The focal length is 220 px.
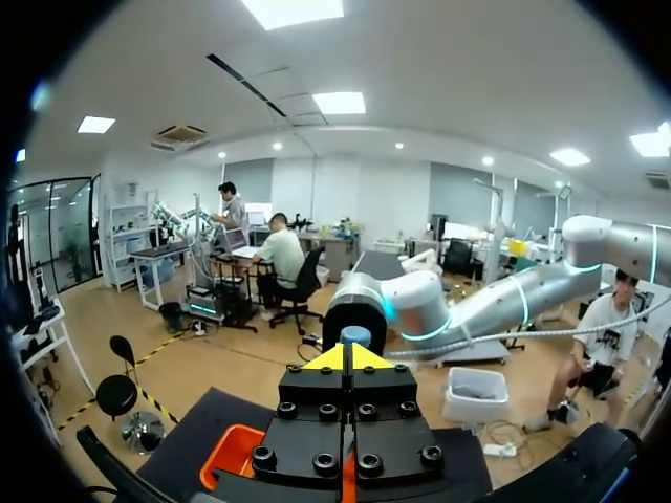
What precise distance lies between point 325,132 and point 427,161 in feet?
8.333

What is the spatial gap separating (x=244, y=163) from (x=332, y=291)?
425.4 centimetres

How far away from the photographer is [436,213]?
4731 millimetres

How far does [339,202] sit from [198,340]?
12.849 feet

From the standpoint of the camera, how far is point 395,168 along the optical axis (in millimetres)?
4607

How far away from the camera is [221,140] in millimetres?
3207

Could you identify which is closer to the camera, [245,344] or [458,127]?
[245,344]

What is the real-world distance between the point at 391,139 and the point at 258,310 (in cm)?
336.9

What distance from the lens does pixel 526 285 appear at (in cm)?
30.7

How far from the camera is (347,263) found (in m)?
3.613

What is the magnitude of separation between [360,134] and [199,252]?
2966mm

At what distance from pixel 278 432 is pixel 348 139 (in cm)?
415.7

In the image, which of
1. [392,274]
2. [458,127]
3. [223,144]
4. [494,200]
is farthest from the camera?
[494,200]

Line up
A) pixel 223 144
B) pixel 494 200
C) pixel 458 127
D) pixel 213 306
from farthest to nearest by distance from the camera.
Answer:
pixel 494 200 > pixel 223 144 > pixel 458 127 > pixel 213 306

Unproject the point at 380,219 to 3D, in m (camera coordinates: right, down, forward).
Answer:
(0.766, -0.944, 4.897)

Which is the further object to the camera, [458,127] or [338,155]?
[338,155]

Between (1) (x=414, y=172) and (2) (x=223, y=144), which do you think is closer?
(2) (x=223, y=144)

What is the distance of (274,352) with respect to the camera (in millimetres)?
1802

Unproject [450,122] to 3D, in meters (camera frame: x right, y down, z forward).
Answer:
(1.472, -1.972, 2.436)

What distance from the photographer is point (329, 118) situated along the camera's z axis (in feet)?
9.331

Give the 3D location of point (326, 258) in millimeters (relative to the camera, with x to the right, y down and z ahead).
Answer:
(-316, -55, 3656)

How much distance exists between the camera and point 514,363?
1.546m

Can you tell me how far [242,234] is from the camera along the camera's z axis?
2353 mm
